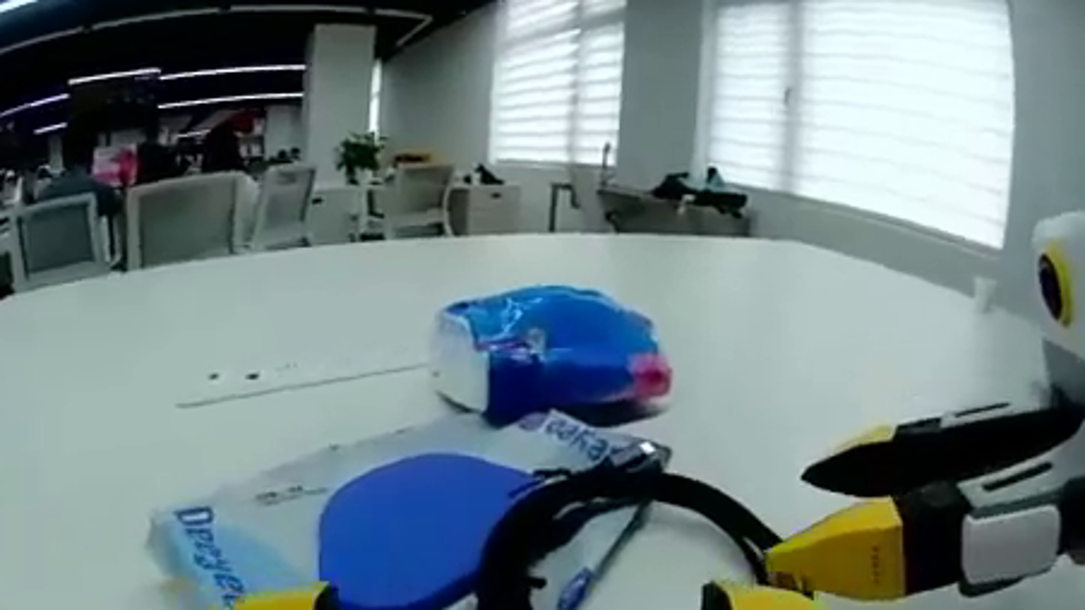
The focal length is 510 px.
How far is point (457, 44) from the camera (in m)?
5.006
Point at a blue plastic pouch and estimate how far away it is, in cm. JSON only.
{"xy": [550, 351], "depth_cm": 31.1}
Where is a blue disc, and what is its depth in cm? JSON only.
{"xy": [406, 534], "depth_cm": 18.9}
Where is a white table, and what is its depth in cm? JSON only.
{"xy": [903, 347], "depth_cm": 55.4}
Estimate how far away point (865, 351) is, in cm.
51.4
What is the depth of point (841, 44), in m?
1.752
